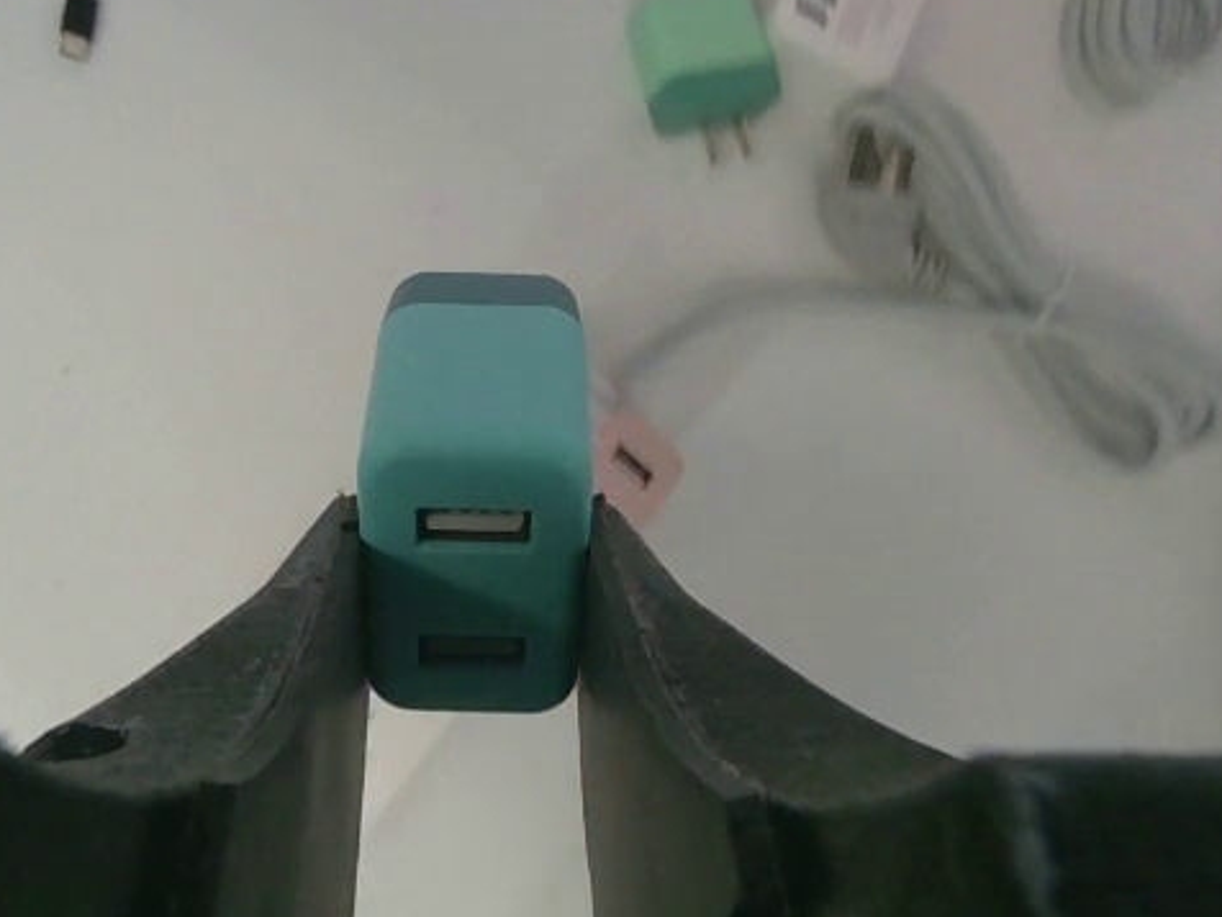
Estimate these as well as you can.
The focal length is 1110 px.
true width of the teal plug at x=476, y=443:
2.5 centimetres
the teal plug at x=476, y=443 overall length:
5.3 centimetres
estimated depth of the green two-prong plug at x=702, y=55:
37.0 centimetres
